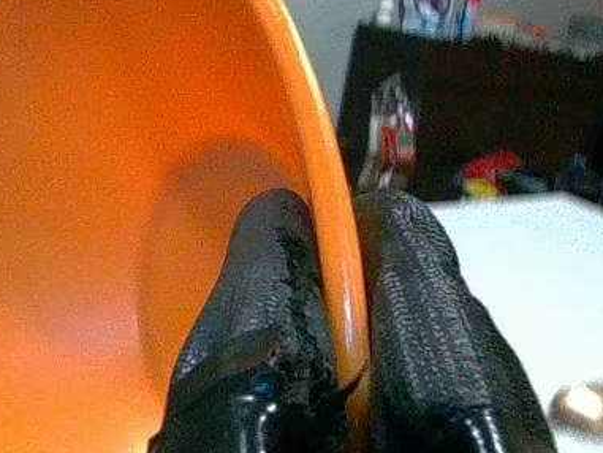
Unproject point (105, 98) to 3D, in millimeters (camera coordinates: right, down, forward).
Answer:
(-46, -30, 147)

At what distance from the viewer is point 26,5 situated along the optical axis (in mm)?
132

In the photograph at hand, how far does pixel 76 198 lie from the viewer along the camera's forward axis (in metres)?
0.164

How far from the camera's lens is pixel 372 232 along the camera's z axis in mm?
77

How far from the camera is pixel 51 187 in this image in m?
0.164

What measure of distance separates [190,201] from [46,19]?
0.051 metres

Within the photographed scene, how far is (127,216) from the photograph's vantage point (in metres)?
0.162

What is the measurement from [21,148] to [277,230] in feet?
0.362

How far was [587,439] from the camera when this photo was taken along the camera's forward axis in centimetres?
44.0

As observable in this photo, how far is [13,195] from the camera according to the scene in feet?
0.547

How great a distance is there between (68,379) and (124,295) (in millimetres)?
26

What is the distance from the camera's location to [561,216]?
90.8 cm

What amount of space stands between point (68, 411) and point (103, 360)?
0.048 ft

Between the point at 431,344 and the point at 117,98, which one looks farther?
the point at 117,98

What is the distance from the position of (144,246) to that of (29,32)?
58 mm

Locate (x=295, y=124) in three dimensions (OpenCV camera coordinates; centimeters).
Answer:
(-0.1, -1.2, 7.7)

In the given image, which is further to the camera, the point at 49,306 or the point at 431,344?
the point at 49,306

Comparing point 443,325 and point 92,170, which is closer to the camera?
point 443,325

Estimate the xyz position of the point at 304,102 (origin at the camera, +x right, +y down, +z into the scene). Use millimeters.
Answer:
(0, -15, 76)

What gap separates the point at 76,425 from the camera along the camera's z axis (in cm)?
16.4
